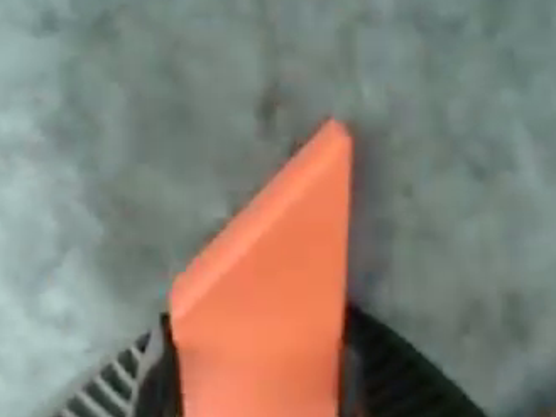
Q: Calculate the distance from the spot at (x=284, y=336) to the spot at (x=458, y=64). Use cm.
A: 4.5 cm
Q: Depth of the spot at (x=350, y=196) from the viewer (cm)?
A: 10.9 cm
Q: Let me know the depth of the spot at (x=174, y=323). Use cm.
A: 11.0 cm
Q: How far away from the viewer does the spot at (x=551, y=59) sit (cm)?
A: 10.0 cm
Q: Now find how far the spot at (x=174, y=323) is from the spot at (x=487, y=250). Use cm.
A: 4.7 cm
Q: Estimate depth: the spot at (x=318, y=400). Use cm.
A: 11.9 cm
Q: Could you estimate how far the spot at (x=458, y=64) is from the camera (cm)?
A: 10.0 cm
